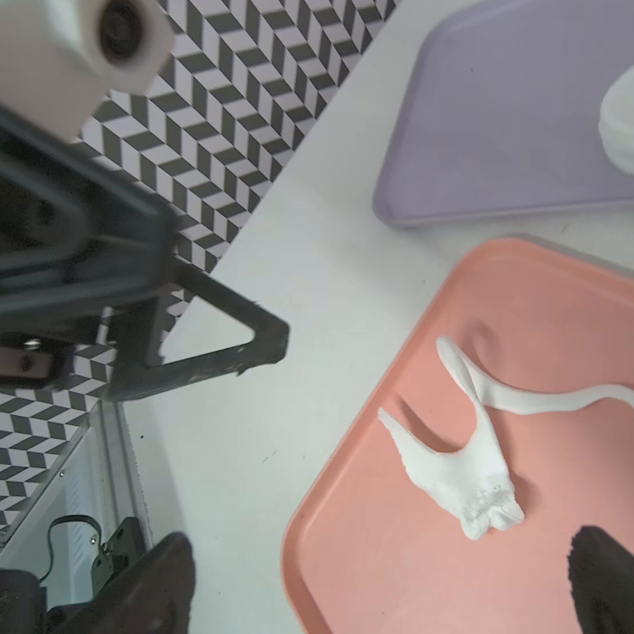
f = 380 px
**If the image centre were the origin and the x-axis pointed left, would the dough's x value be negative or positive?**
negative

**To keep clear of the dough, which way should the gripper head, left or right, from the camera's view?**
left

